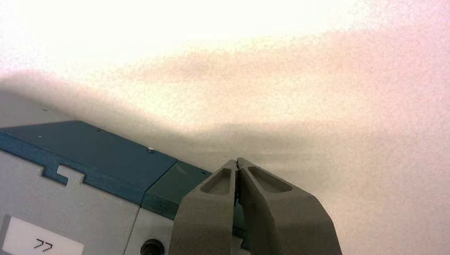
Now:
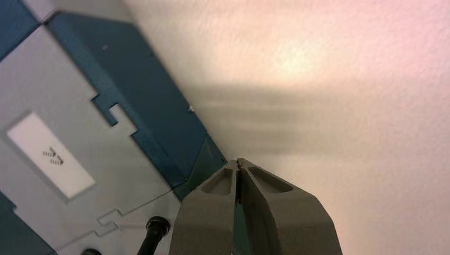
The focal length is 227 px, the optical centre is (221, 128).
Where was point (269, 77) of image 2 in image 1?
hidden
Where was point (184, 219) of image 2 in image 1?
on the gripper
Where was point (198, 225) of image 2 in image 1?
on the gripper
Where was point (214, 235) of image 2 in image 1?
on the gripper
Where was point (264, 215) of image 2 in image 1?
on the gripper
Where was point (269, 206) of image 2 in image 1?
on the gripper
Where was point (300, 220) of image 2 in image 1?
on the gripper
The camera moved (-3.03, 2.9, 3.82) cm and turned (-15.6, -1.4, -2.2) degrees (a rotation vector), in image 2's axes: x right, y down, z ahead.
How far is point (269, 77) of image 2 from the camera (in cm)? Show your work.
Same point in image 1: hidden, so can't triangulate
Depth ≈ 17.3 cm
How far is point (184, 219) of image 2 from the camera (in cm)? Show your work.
Same point in image 1: it moves with the camera, so can't triangulate
Depth ≈ 7.1 cm
